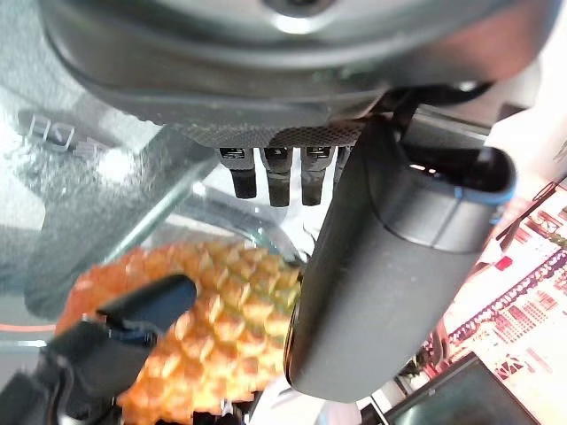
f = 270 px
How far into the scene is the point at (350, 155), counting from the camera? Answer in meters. 0.065 m
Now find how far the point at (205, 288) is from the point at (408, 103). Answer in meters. 0.118 m
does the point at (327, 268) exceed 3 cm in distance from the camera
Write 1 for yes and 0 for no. 1
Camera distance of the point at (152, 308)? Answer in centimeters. 10.6 cm
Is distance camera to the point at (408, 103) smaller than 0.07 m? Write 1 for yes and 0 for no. 1
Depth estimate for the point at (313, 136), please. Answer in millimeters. 90 mm
